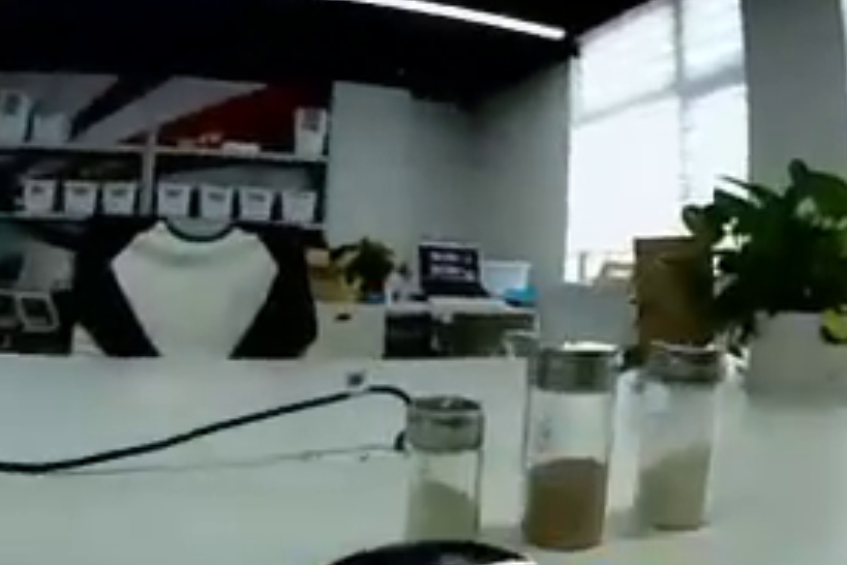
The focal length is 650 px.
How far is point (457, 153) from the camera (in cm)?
572.9
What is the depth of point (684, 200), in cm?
345.8
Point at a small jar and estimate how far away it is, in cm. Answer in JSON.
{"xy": [681, 374], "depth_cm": 40.0}
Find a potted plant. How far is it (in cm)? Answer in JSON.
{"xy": [798, 259], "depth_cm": 87.0}
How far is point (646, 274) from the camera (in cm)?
119.8
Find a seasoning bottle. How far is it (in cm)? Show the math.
Pixel: (572, 411)
Edge pixels: (525, 443), (609, 449)
Apparent size = sqrt((609 - 525)**2 + (449 - 443)**2) = 84 px
Actual size ~ 5.2 cm
Depth = focal length * actual size / apparent size = 650 * 5.2 / 84 = 40.2 cm
